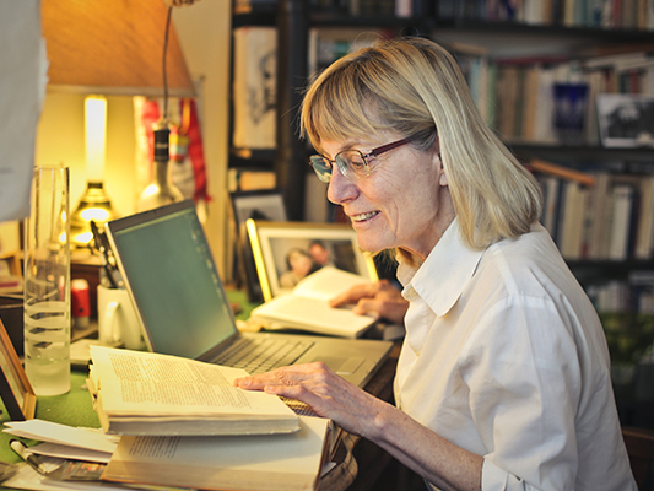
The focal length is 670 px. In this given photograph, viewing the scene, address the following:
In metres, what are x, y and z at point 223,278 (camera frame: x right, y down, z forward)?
(-0.33, 0.10, 2.12)

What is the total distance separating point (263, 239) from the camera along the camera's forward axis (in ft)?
5.71

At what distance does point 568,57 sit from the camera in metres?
2.53

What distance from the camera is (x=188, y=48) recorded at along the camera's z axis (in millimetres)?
2168

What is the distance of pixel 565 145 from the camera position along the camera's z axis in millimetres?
2405

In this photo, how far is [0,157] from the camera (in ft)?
1.93

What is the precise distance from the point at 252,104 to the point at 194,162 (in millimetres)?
259

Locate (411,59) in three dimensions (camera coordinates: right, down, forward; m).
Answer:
(0.13, -0.29, 1.03)

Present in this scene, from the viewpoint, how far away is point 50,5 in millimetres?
1226

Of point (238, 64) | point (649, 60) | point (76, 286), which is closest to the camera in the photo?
point (76, 286)

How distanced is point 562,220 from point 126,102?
5.21ft

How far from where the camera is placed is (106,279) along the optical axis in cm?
125

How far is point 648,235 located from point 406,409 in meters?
1.87

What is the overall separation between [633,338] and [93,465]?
1989 millimetres

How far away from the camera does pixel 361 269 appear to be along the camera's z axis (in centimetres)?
180

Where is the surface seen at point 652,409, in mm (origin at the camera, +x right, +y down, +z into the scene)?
(1200, 605, 2444)

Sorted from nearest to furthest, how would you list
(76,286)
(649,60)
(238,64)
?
1. (76,286)
2. (238,64)
3. (649,60)

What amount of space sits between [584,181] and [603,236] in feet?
0.74

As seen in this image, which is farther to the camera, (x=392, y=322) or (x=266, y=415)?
(x=392, y=322)

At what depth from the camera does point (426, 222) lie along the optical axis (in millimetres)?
1099

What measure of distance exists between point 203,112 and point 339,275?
2.63ft

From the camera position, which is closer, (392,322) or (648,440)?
(648,440)
